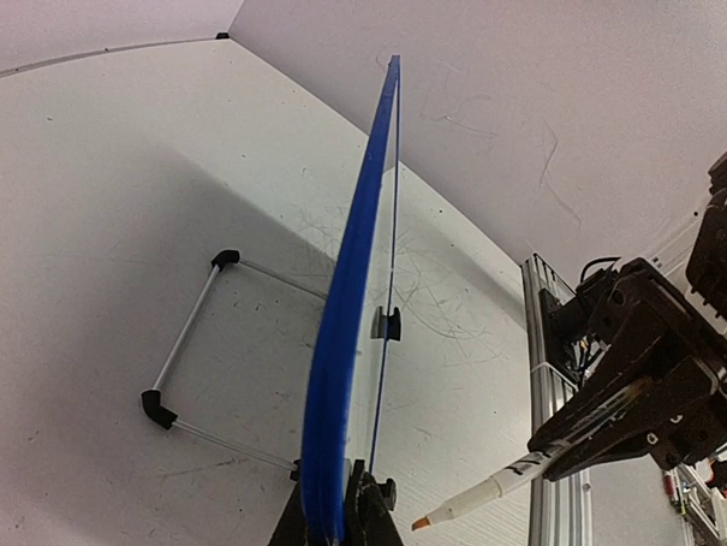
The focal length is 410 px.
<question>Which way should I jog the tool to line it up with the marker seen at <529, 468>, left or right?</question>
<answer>Right.</answer>
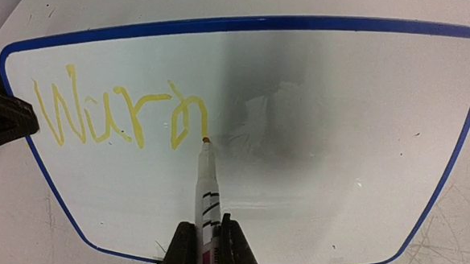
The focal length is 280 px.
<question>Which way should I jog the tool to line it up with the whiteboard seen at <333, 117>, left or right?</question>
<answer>Right.</answer>
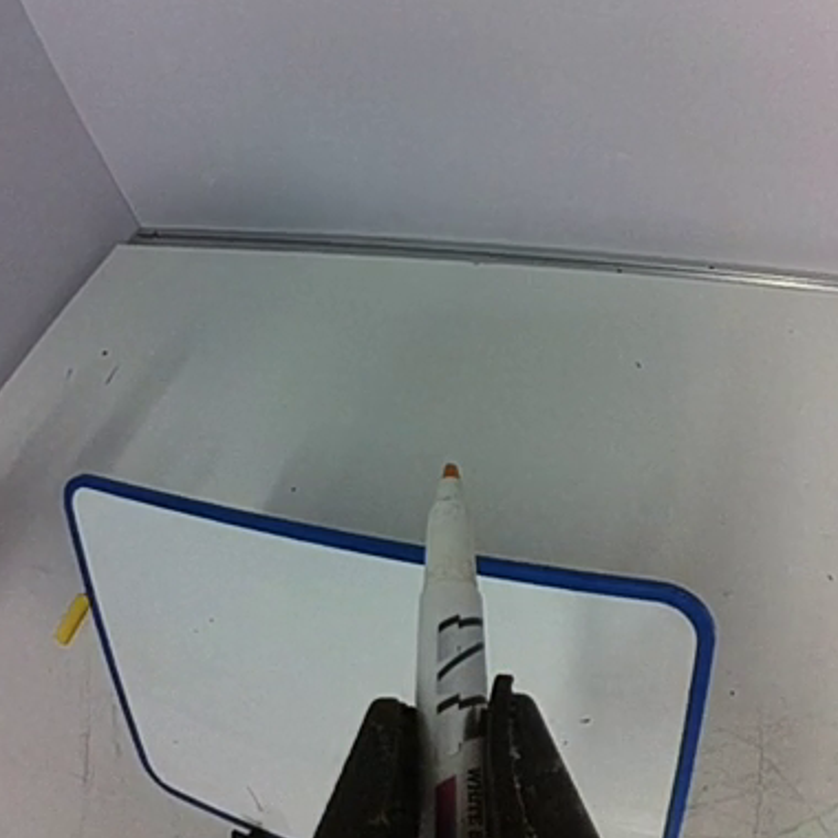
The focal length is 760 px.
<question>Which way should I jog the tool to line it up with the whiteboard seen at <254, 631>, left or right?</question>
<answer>Left.</answer>
